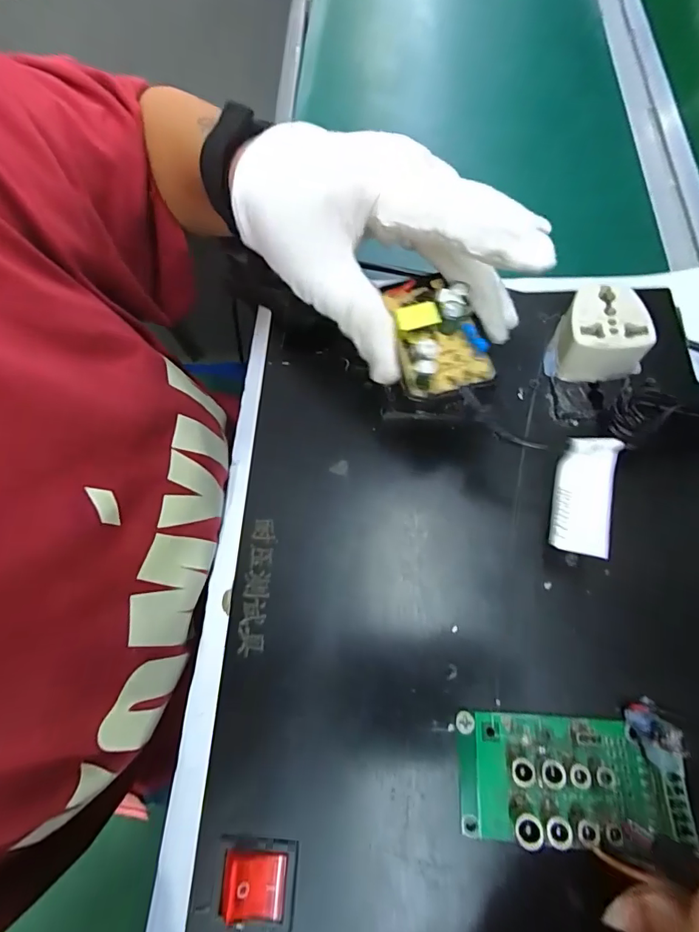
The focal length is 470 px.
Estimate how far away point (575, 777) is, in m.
0.161
